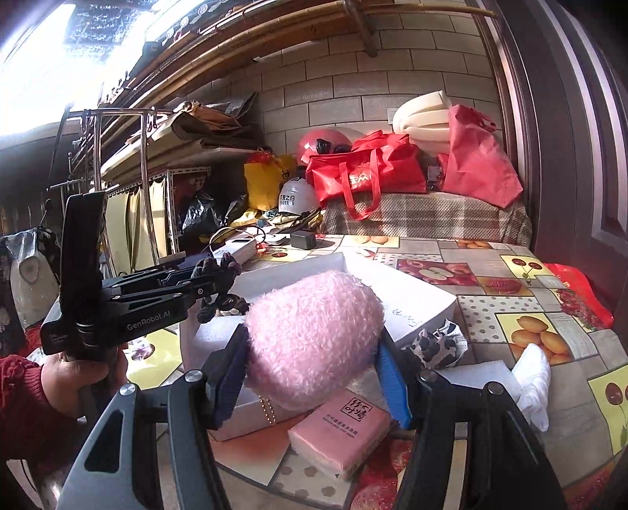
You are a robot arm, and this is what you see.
Which is closer: the spot at pixel (365,224), the spot at pixel (294,93)?

the spot at pixel (365,224)

Depth-wise, which is further back, the spot at pixel (119,186) or the spot at pixel (267,273)?

the spot at pixel (119,186)

From the camera's point of view, which is nearer: the spot at pixel (414,206) or the spot at pixel (307,173)?

the spot at pixel (414,206)

Looking at this photo, what's the depth of the spot at pixel (293,205) in inches?

38.0 in

